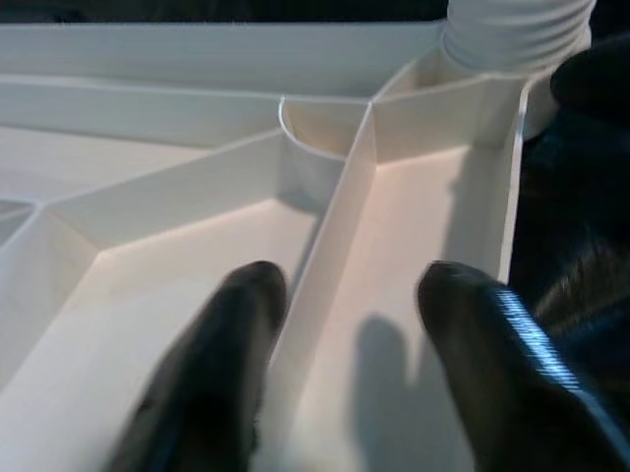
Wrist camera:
Which sits further from the lens, the spot at pixel (113, 275) or the thin upright rib at pixel (334, 226)? -> Probably the spot at pixel (113, 275).
Camera-to-spot at pixel (514, 61) range? -> It's 14.9 cm away.
Farther one, the spot at pixel (6, 362) or the spot at pixel (210, 362)? -> It would be the spot at pixel (6, 362).
Which is closer to where the photo was taken from, the spot at pixel (204, 125) or the spot at pixel (30, 333)? -> The spot at pixel (30, 333) sits closer.
